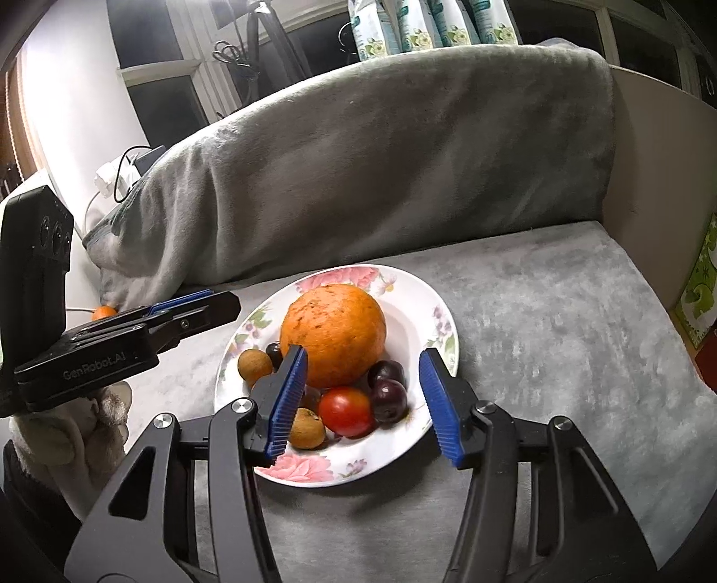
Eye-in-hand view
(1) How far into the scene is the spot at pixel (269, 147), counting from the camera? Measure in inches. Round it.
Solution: Depth: 9 inches.
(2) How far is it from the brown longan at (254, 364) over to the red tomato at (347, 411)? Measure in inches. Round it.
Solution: They're about 3 inches apart.
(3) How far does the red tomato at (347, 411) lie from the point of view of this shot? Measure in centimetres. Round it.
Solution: The camera is 14 centimetres from the red tomato at (347, 411).
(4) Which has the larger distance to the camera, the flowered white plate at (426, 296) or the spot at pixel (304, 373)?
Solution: The flowered white plate at (426, 296), I'd say.
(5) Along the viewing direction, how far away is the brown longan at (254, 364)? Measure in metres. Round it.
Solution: 0.18 metres, roughly.
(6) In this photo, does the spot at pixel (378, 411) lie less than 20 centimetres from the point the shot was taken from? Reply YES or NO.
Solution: YES
